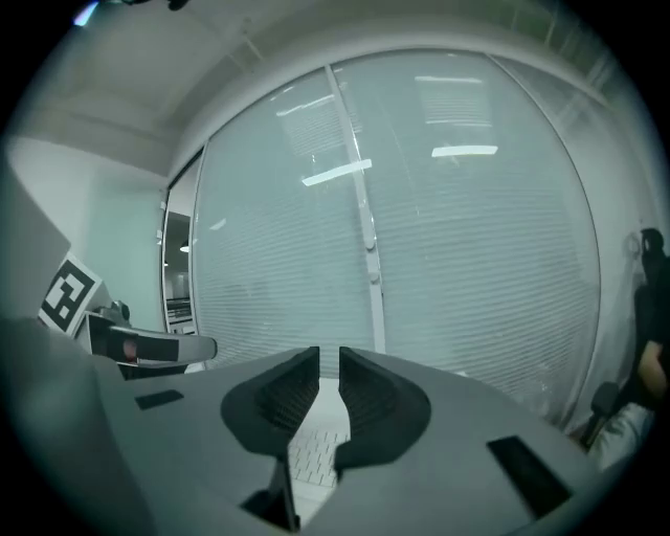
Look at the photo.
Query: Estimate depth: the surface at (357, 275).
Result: Roughly 17.2 in from the viewpoint.
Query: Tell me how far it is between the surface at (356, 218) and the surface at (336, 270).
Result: Somewhere around 6.3 in.
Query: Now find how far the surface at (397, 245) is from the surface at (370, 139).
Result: The distance is about 13.7 in.
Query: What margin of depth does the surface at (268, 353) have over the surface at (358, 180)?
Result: About 3.6 in further away.
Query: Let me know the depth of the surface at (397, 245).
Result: I'd estimate 15.8 in.
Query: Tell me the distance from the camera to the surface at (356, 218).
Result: Approximately 17.1 in.
